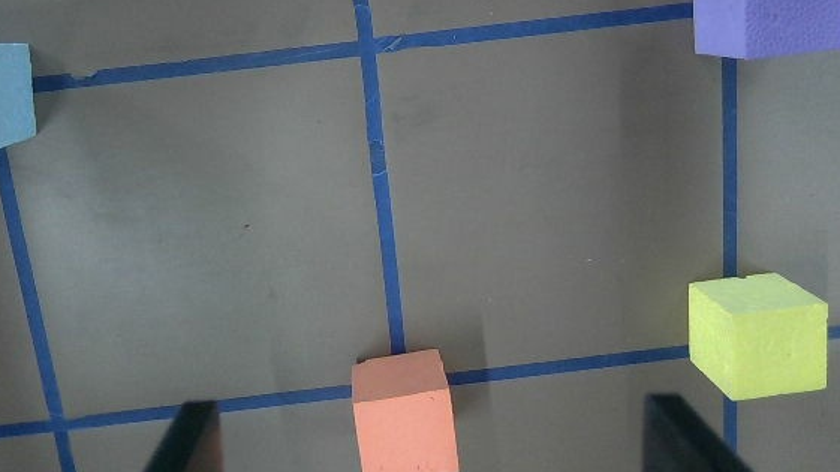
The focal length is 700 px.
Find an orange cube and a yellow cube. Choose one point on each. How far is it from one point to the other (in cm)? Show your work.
Orange cube: at (400, 393), depth ≈ 44.0 cm
Yellow cube: at (756, 327), depth ≈ 43.3 cm
Offset in the image plane ≈ 22.6 cm
Depth offset = 44.0 − 43.3 = 0.7 cm
Distance = √(offset in the image plane² + depth offset²) = √(22.6² + 0.7²) = 22.6 cm
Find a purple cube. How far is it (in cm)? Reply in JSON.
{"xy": [777, 3], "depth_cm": 39.1}
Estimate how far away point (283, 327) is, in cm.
48.6
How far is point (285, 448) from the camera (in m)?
0.503
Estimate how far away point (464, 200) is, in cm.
47.2
